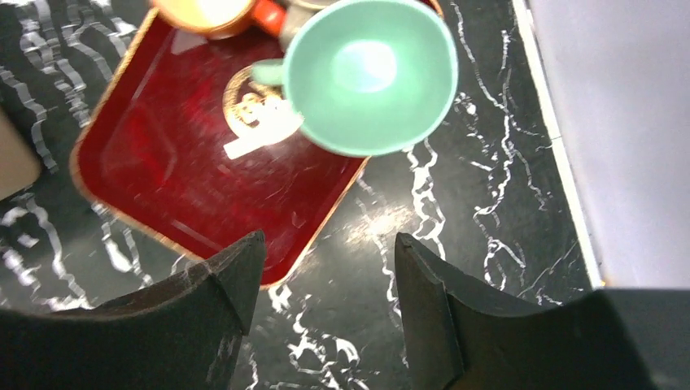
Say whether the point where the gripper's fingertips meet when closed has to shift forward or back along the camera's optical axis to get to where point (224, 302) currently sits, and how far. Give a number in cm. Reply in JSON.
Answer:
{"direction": "back", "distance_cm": 5.0}

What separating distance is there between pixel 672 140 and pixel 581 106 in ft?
0.230

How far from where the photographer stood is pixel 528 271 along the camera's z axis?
29.6 cm

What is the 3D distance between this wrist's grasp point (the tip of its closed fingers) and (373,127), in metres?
0.103

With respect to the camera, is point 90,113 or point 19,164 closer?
point 19,164

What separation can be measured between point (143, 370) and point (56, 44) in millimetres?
274

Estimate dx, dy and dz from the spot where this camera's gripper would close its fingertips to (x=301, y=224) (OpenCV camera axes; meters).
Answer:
(-0.026, 0.002, 0.120)

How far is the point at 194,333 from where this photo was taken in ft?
0.262

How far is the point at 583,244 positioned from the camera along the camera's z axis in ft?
0.968

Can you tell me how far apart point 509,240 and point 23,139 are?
0.371 m

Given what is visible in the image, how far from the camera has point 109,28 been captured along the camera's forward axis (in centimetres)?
23.7

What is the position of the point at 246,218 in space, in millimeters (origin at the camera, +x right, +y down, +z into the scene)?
(-75, 15, 266)

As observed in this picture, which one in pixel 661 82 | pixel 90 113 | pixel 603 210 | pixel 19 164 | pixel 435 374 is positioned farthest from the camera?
pixel 603 210

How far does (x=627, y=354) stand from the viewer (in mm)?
33

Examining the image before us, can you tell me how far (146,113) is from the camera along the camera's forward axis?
0.811 ft

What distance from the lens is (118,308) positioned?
69 millimetres

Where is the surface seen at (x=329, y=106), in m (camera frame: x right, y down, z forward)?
(-0.010, -0.061, 0.231)

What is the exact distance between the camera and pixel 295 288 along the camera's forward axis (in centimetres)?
28.2

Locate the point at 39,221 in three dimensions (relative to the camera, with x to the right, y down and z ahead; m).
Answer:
(-0.226, 0.017, 0.257)

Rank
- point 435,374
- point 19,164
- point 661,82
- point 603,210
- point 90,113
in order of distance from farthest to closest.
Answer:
1. point 603,210
2. point 90,113
3. point 19,164
4. point 661,82
5. point 435,374

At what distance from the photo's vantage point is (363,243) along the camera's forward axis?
279mm

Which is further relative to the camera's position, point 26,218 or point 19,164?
point 26,218

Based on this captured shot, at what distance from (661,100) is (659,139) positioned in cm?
2.6

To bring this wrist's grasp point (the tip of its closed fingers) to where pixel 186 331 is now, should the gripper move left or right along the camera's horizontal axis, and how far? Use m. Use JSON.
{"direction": "left", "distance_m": 0.026}

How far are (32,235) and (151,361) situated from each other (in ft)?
0.914

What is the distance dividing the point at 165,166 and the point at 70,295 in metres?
0.129

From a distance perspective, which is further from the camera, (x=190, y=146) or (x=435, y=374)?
(x=190, y=146)
